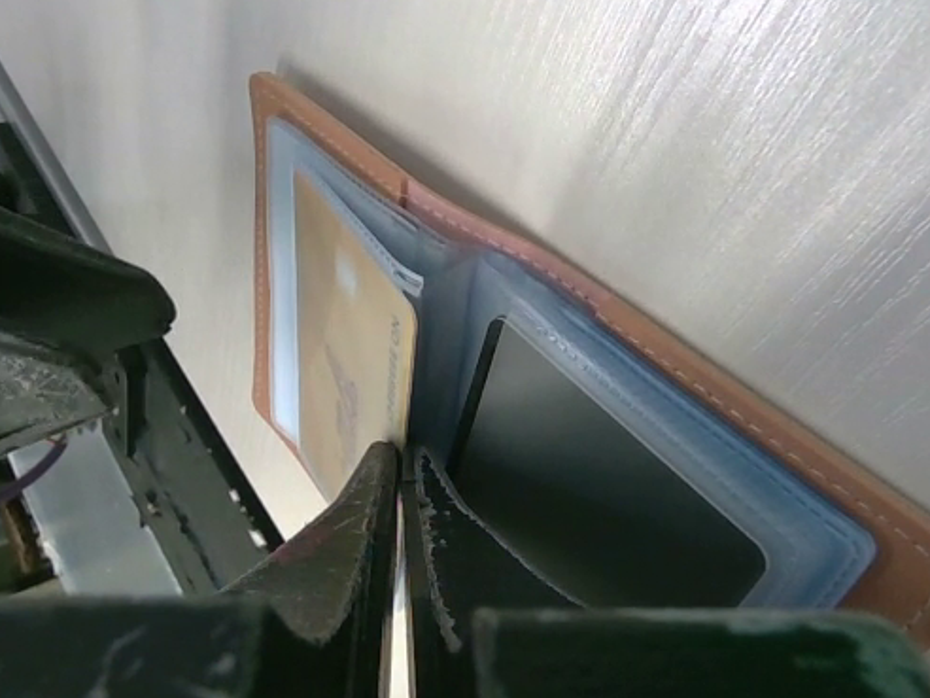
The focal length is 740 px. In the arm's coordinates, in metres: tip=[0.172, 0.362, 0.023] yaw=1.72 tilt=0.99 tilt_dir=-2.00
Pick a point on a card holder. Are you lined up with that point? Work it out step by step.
Card holder: at (834, 521)
Where the gripper would land if it went straight down: (450, 438)
Gap right in the picture ≈ 0.076 m
Gap up in the picture ≈ 0.024 m (measured in the arm's xy plane; from this camera angle, the point appears below the landing spot)
Picture right, in the arm's axes = (cos(yaw), sin(yaw)) = (cos(1.72), sin(1.72)) = (-0.149, 0.989)
Picture up, in the arm's axes = (-sin(yaw), cos(yaw)) = (-0.989, -0.149)
Move = gap right · picture right + gap up · picture up = 0.076 · (-0.149, 0.989) + 0.024 · (-0.989, -0.149) = (-0.035, 0.072) m
New position = tip + move = (0.172, 0.362) + (-0.035, 0.072) = (0.137, 0.434) m
Length of the move = √((-0.035)² + 0.072²) = 0.080 m
Lined up (within 0.02 m)? 0.080 ≥ 0.02, so no
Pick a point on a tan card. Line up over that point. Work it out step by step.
Tan card: at (356, 326)
Where the gripper would land if it went straight down: (450, 438)
Gap right in the picture ≈ -0.014 m
Gap up in the picture ≈ 0.024 m
Picture right, in the arm's axes = (cos(yaw), sin(yaw)) = (cos(1.72), sin(1.72)) = (-0.149, 0.989)
Picture up, in the arm's axes = (-sin(yaw), cos(yaw)) = (-0.989, -0.149)
Move = gap right · picture right + gap up · picture up = -0.014 · (-0.149, 0.989) + 0.024 · (-0.989, -0.149) = (-0.022, -0.017) m
New position = tip + move = (0.172, 0.362) + (-0.022, -0.017) = (0.150, 0.345) m
Length of the move = √((-0.022)² + (-0.017)²) = 0.028 m
Lined up before the move (within 0.02 m)? 0.028 ≥ 0.02, so no
